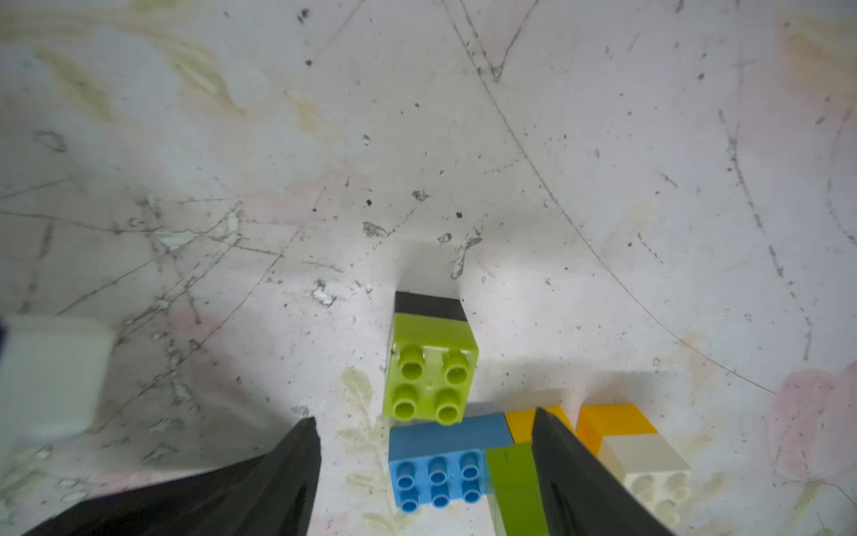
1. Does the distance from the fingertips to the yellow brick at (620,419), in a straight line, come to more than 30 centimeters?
no
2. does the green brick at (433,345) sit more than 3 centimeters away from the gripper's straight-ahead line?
no
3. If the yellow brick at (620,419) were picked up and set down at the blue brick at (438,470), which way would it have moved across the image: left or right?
left
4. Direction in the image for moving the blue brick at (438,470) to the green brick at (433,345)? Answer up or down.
up
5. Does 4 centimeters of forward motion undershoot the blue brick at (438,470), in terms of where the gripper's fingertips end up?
no
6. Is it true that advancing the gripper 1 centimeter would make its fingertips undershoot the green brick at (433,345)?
yes
